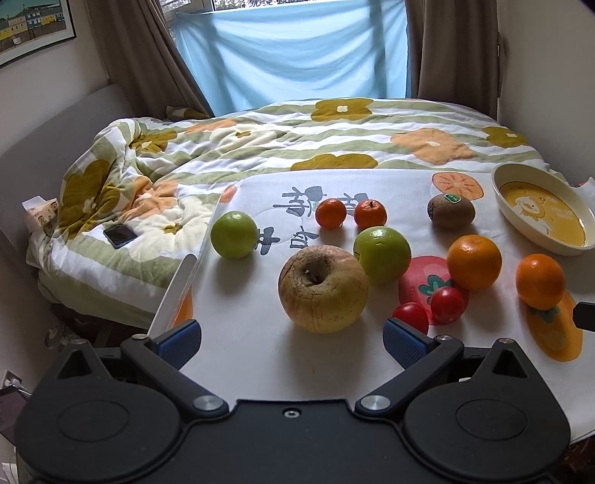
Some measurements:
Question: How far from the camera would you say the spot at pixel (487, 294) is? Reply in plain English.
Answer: Depth: 23.8 cm.

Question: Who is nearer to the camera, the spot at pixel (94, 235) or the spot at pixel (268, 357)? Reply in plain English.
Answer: The spot at pixel (268, 357), I think.

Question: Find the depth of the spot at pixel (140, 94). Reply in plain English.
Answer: Maybe 137.6 cm.

